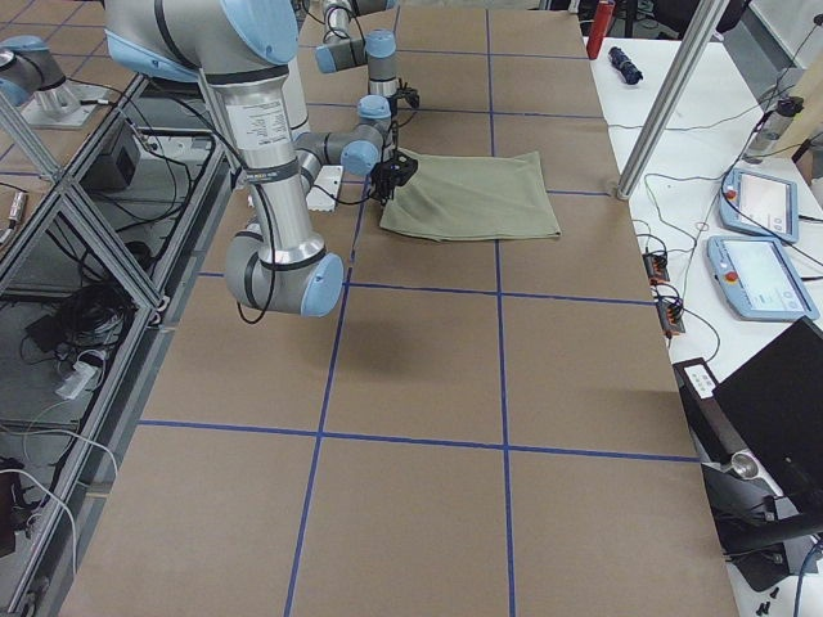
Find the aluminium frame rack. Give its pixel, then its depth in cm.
(93, 292), 206.0 cm
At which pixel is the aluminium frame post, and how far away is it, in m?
(705, 21), 1.015 m
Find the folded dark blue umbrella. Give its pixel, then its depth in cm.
(619, 59), 203.4 cm
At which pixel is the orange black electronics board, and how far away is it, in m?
(670, 310), 1.280 m
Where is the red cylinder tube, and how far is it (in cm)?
(601, 23), 198.5 cm
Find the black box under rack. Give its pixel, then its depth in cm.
(112, 170), 240.4 cm
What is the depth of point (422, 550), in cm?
89.4
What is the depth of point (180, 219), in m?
2.377
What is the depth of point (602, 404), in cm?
106.2
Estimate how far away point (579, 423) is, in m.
1.038
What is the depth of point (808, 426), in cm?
81.4
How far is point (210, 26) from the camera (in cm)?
59.6
